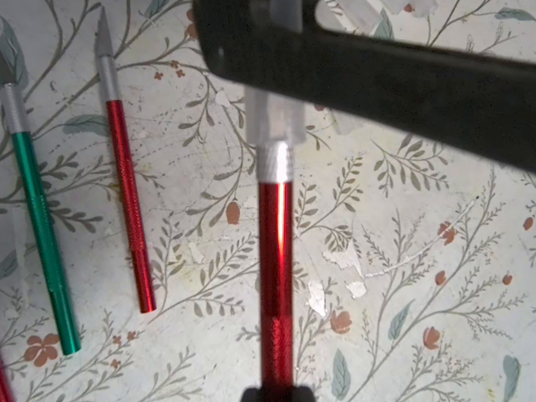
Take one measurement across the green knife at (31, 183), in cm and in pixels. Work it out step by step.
Actual size ≈ 13.7 cm
Edge pixels: (1, 37), (67, 355)
Size in pixels = √((67 − 1)² + (355 − 37)²) = 325 px
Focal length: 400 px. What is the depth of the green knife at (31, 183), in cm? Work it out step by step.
Distance from the camera = focal length × actual size / size in pixels = 400 × 13.7 / 325 = 16.9 cm
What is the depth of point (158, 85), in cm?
19.9
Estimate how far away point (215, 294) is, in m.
0.199
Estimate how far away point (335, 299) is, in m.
0.214
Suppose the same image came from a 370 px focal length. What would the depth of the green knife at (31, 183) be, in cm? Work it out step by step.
Distance from the camera = focal length × actual size / size in pixels = 370 × 13.7 / 325 = 15.6 cm
